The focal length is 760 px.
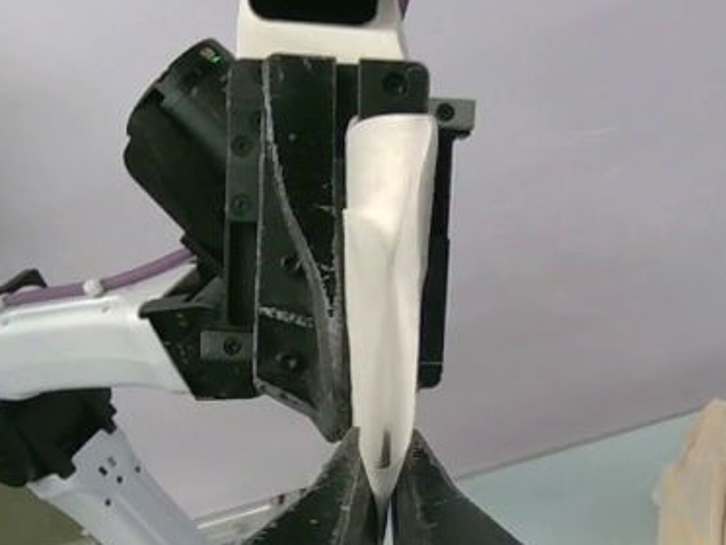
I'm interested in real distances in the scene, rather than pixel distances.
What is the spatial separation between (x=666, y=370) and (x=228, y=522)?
0.575 m

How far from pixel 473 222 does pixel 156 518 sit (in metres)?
0.437

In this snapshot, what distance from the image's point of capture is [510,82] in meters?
0.750

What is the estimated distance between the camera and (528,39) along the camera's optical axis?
73.3 centimetres

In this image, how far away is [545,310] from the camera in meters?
0.857

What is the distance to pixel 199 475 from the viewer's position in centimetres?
95.1

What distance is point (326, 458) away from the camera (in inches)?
37.01

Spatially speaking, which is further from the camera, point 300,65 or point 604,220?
point 604,220

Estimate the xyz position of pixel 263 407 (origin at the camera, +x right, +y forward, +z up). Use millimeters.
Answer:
(-119, 907, -163)

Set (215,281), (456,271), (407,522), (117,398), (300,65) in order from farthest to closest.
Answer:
1. (117,398)
2. (456,271)
3. (215,281)
4. (300,65)
5. (407,522)

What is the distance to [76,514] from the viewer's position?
1.791 ft

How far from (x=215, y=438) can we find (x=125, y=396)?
0.118m

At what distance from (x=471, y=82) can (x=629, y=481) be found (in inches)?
17.43

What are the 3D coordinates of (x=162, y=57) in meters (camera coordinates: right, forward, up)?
(-0.182, 0.719, 0.193)

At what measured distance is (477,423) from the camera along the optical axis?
0.921 m

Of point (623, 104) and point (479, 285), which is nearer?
point (623, 104)

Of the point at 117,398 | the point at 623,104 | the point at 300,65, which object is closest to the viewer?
the point at 300,65

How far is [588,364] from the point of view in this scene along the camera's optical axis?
34.98 inches

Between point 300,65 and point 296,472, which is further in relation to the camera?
point 296,472

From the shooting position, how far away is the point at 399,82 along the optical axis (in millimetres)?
239

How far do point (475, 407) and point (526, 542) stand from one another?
7.55 inches

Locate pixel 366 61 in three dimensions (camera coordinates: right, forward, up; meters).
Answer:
(0.001, 0.237, 0.063)

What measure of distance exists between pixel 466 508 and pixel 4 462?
500mm
